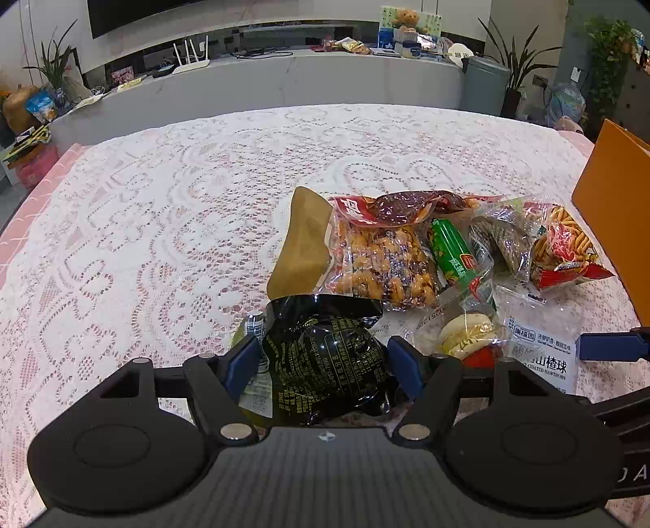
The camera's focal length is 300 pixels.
Operator: Not the length, the width: how wide is the black foil packet at (328, 371)? Reply in plain English.
Robot: 5.6 centimeters, roughly.
Operator: what is distance of the grey bin at (486, 77) to the camera
Reply in plain English.
Robot: Approximately 116.9 centimeters.
Operator: Please identify which of the black foil packet at (328, 371) and the white packet at (544, 330) is nearest the camera. Reply in plain English.
Robot: The black foil packet sits closer.
